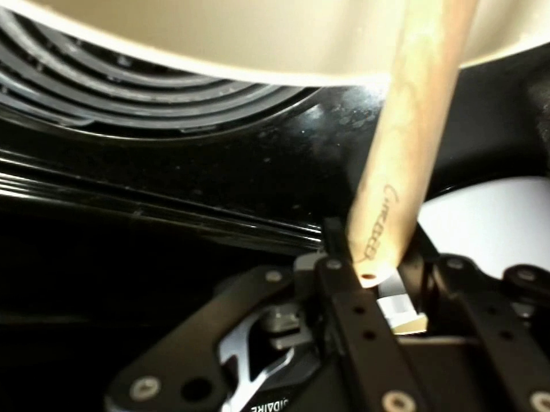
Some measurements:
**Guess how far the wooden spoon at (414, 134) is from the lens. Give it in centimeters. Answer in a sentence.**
The distance between the lens and the wooden spoon at (414, 134) is 13.4 cm.

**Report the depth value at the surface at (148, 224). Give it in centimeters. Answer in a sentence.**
The camera sees the surface at (148, 224) at a depth of 33.5 cm.

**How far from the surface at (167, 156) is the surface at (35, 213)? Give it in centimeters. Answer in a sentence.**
distance from the surface at (35, 213) to the surface at (167, 156) is roughly 9.0 cm

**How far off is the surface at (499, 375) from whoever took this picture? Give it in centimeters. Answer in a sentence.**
The depth at the surface at (499, 375) is 7.5 cm.

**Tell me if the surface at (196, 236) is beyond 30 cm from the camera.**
Yes

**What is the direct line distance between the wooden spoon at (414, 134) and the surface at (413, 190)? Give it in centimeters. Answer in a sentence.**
The segment joining the wooden spoon at (414, 134) and the surface at (413, 190) has a length of 2.0 cm.

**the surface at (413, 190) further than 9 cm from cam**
Yes

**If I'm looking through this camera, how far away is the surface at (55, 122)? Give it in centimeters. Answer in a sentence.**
In this image, the depth of the surface at (55, 122) is roughly 22.9 cm.

